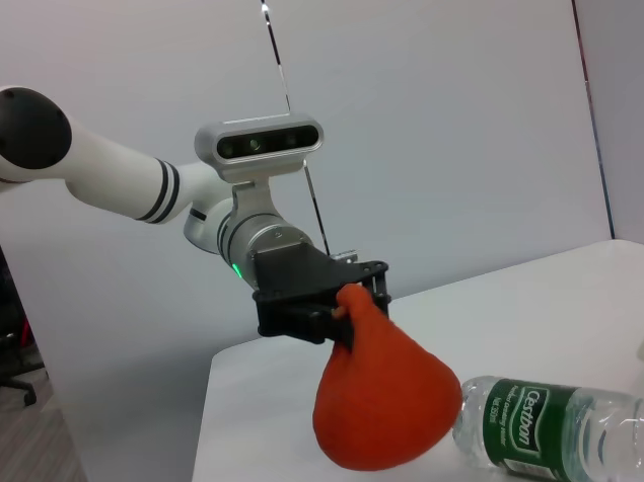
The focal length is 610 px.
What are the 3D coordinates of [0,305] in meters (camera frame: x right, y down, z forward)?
(-1.593, 0.320, 3.094)

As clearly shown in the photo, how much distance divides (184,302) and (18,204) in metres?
0.234

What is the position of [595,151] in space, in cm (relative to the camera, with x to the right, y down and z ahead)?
(37.6, -12.3, 84.7)

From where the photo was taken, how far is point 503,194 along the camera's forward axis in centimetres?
85.1

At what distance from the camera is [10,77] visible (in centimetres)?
75.0

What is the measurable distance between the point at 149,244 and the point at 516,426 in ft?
1.797

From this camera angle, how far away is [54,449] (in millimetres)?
2324

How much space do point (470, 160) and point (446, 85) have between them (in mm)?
105

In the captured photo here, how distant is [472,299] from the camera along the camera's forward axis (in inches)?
30.48

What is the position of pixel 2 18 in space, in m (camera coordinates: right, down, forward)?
(-0.377, -0.263, 0.736)

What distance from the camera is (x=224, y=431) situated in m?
0.586

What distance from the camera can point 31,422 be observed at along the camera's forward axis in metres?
2.661

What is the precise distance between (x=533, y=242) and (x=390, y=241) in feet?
0.668

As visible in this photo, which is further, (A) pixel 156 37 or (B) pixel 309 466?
(A) pixel 156 37

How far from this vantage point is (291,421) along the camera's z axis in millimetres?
573

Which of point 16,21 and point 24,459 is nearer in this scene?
point 16,21

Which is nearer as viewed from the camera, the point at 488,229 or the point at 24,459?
the point at 488,229

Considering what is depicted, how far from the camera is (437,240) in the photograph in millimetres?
858

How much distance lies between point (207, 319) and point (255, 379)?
155mm

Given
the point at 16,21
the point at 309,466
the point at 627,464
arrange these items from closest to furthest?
1. the point at 627,464
2. the point at 309,466
3. the point at 16,21

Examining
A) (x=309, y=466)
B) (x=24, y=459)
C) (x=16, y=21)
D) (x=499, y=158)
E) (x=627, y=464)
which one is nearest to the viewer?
(x=627, y=464)

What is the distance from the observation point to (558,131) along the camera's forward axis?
838 mm

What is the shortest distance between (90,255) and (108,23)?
0.287 metres
